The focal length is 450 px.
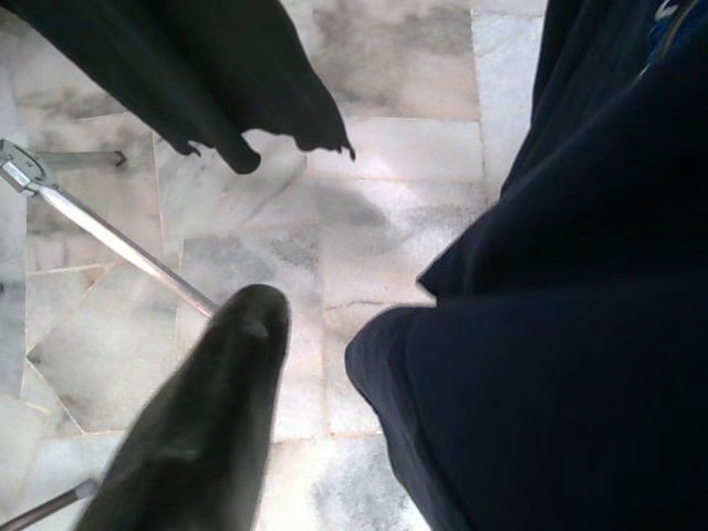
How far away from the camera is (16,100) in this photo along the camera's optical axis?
1.04 metres

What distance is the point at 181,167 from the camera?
88.6 cm

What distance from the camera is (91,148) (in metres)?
0.95

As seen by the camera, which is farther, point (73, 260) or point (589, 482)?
point (73, 260)

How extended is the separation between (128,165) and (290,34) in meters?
0.60

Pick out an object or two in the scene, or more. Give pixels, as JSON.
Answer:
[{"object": "navy cloth", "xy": [576, 331]}]

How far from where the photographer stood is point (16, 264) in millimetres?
906

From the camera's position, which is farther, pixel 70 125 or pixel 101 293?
pixel 70 125

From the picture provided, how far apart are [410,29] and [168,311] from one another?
2.298 ft

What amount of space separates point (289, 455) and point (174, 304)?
13.25 inches

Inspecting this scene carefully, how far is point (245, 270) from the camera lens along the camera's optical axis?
31.47 inches

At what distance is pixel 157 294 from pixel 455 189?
0.57m

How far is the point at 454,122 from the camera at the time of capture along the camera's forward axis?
0.79 m

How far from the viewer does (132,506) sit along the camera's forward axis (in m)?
0.07

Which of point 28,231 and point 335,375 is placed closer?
point 335,375

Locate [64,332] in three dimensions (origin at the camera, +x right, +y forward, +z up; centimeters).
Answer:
(-55.7, 84.1, -12.2)

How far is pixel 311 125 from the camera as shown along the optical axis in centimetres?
60.8

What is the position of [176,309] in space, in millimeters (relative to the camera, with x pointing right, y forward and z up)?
(-329, 803, -75)
